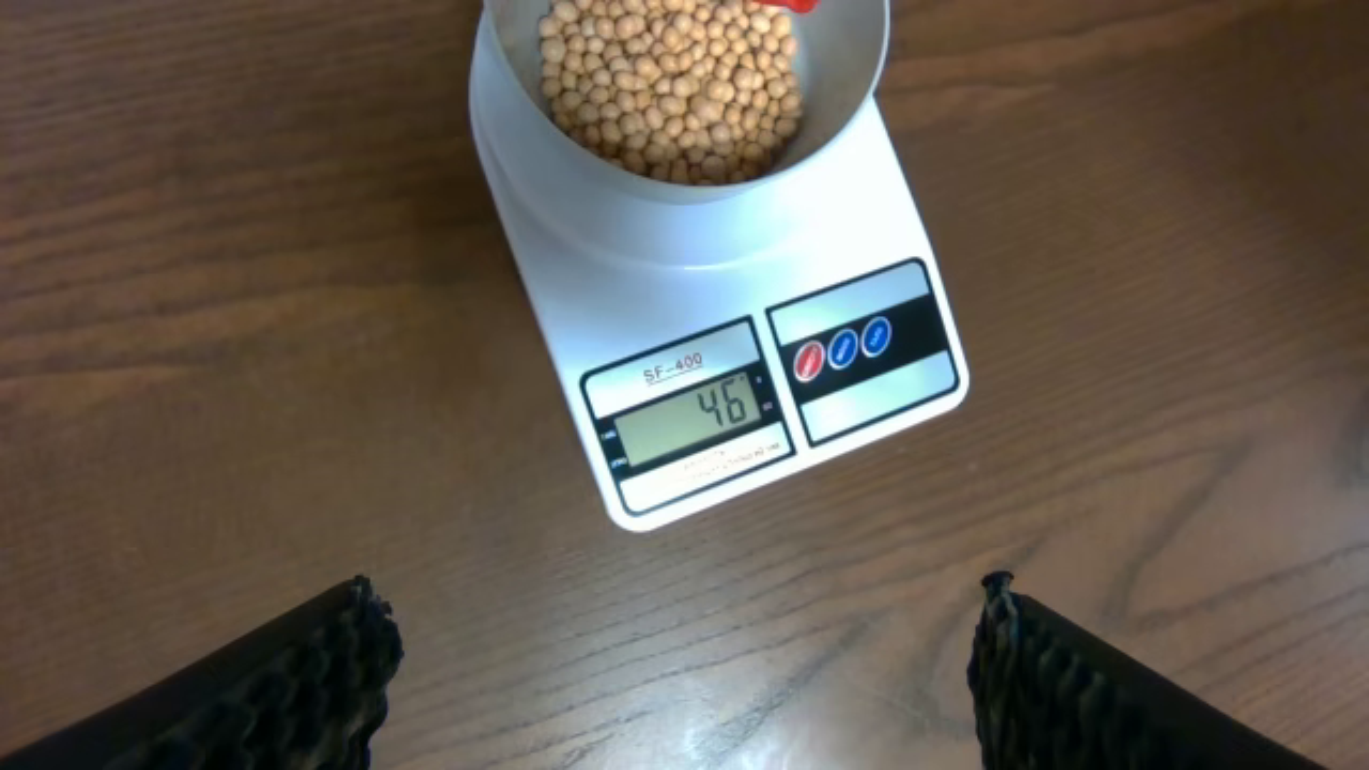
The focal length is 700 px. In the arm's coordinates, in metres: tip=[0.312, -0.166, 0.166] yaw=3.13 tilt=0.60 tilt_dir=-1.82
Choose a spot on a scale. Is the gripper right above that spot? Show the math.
Scale: at (743, 313)
Going straight down, the gripper lands at: (612, 530)
Gap right in the picture ≈ 0.045 m
Gap up in the picture ≈ 0.082 m
Picture right, in the arm's axes = (cos(yaw), sin(yaw)) = (cos(3.13), sin(3.13)) = (-1.000, 0.012)
Picture up, in the arm's axes = (-sin(yaw), cos(yaw)) = (-0.012, -1.000)
Move = gap right · picture right + gap up · picture up = 0.045 · (-1.000, 0.012) + 0.082 · (-0.012, -1.000) = (-0.046, -0.081) m
New position = tip + move = (0.312, -0.166) + (-0.046, -0.081) = (0.266, -0.247) m
Distance to move = √((-0.046)² + (-0.081)²) = 0.093 m
Lined up (within 0.02 m)? 0.093 ≥ 0.02, so no
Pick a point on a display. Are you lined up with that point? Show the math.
Display: at (711, 409)
Going straight down, the gripper lands at: (612, 530)
Gap right in the picture ≈ 0.033 m
Gap up in the picture ≈ 0.045 m
Picture right, in the arm's axes = (cos(yaw), sin(yaw)) = (cos(3.13), sin(3.13)) = (-1.000, 0.012)
Picture up, in the arm's axes = (-sin(yaw), cos(yaw)) = (-0.012, -1.000)
Move = gap right · picture right + gap up · picture up = 0.033 · (-1.000, 0.012) + 0.045 · (-0.012, -1.000) = (-0.034, -0.045) m
New position = tip + move = (0.312, -0.166) + (-0.034, -0.045) = (0.278, -0.211) m
Distance to move = √((-0.034)² + (-0.045)²) = 0.056 m
Lined up (within 0.02 m)? 0.056 ≥ 0.02, so no
